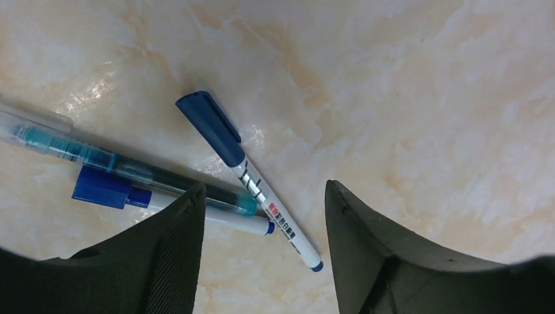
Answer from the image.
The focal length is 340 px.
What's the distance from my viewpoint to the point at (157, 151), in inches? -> 6.5 inches
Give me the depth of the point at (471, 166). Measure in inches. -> 9.0 inches
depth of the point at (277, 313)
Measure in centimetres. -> 24.7 centimetres
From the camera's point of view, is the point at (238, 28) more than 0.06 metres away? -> Yes
